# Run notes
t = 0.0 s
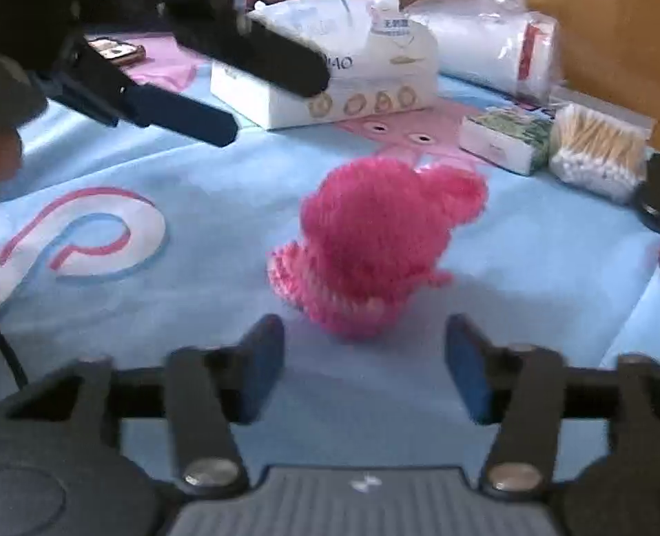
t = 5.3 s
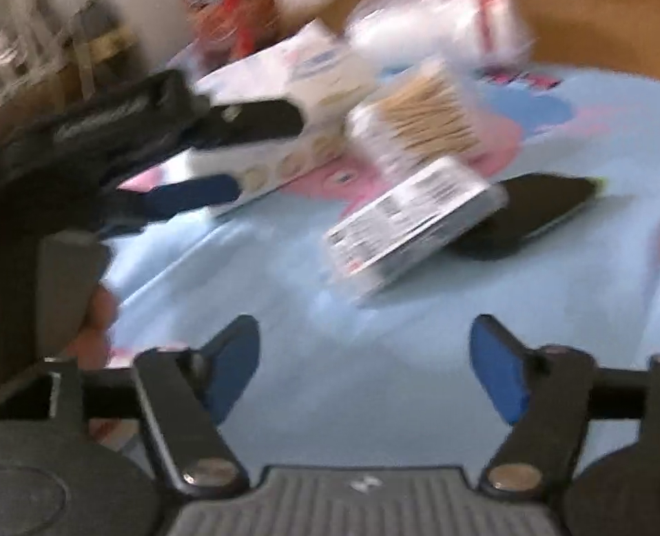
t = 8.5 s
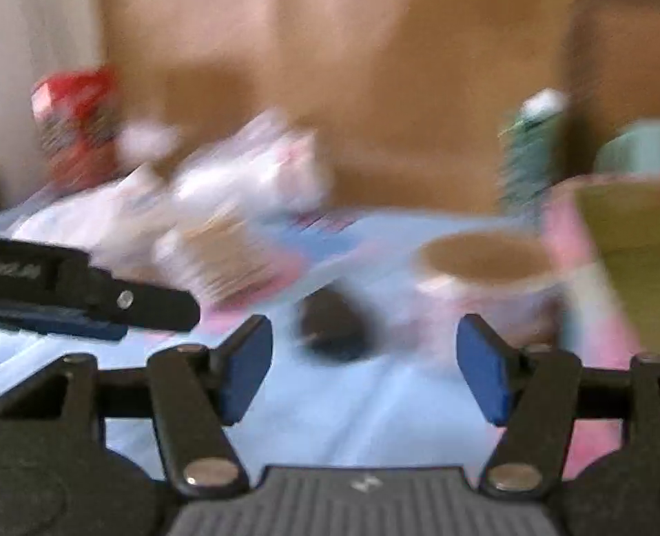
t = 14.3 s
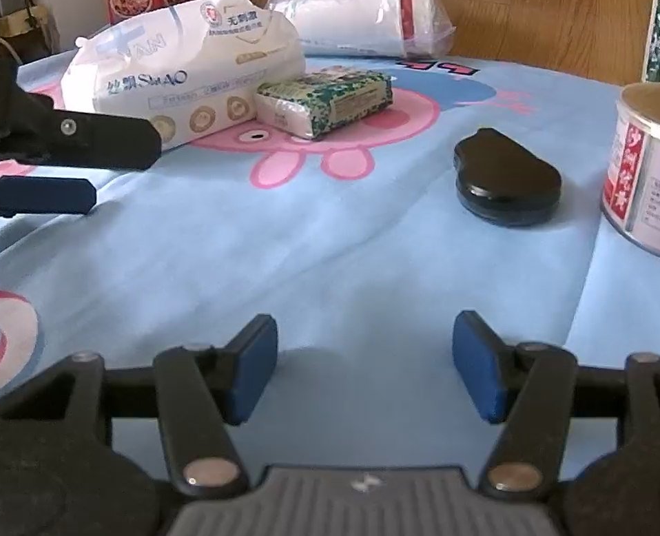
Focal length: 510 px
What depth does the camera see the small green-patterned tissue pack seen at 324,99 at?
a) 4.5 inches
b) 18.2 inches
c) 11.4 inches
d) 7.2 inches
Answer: c) 11.4 inches
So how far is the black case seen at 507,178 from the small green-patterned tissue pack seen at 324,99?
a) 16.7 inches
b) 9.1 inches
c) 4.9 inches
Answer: c) 4.9 inches
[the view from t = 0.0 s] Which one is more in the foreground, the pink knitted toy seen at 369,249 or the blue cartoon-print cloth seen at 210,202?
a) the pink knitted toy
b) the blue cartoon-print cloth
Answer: a) the pink knitted toy
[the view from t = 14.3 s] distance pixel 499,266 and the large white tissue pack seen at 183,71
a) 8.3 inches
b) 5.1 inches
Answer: a) 8.3 inches
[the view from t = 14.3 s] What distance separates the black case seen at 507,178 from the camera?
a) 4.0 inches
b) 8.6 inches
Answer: b) 8.6 inches
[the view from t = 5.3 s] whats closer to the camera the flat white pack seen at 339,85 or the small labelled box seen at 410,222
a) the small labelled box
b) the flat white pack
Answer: a) the small labelled box
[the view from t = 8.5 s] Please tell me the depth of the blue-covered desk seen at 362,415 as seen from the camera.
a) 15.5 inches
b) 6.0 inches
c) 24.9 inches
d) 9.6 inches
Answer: d) 9.6 inches
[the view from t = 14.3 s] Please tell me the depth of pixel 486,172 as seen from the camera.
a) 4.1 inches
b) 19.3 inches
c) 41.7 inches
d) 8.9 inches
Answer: d) 8.9 inches
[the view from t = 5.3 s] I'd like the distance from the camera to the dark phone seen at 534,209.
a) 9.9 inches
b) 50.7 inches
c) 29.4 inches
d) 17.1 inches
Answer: a) 9.9 inches
